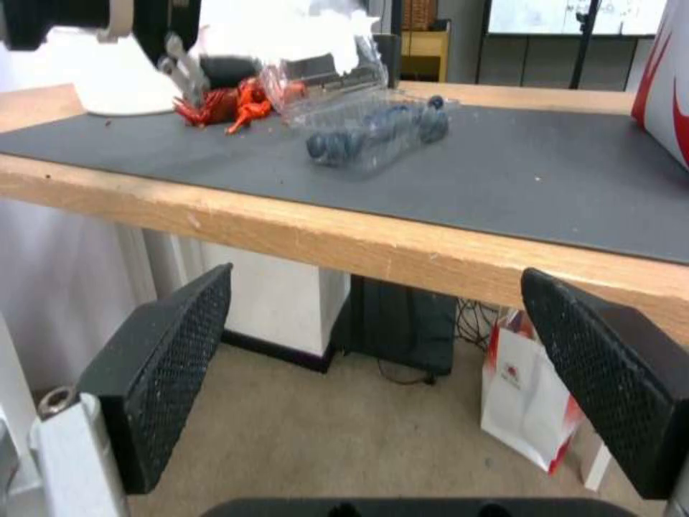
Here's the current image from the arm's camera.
Is the small bag at 527,402 nearer to the point the photo was taken from than the spot at 340,307?
a) Yes
b) No
-> a
Which of these two is further from the camera: the spot at 370,173, the spot at 64,103?
a) the spot at 370,173
b) the spot at 64,103
-> b
Give the depth of the spot at 465,185 relative to the camera.
a) 67 millimetres
b) 139 millimetres
c) 292 millimetres
-> c
What's the depth of the spot at 530,454 in this frame?
a) 410 millimetres
b) 965 millimetres
c) 629 millimetres
d) 268 millimetres
-> b
What's the distance from my viewpoint to the spot at 175,413?
a) 86 millimetres
b) 53 millimetres
-> a
